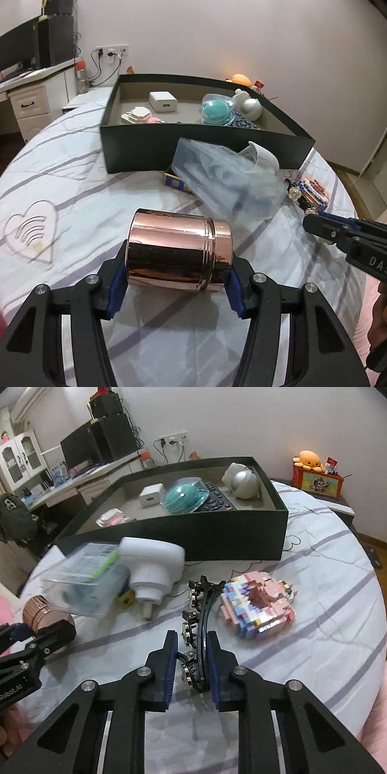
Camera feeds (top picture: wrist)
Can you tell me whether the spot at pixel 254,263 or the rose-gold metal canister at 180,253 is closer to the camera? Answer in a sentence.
Comparing the spot at pixel 254,263 with the rose-gold metal canister at 180,253, the nearer to the camera is the rose-gold metal canister at 180,253.

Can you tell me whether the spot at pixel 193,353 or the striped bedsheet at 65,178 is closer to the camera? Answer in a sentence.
Comparing the spot at pixel 193,353 with the striped bedsheet at 65,178, the nearer to the camera is the spot at pixel 193,353.

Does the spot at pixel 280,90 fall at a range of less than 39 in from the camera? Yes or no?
no

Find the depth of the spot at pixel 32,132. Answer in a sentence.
The z-distance from the camera to the spot at pixel 32,132 is 775 mm.

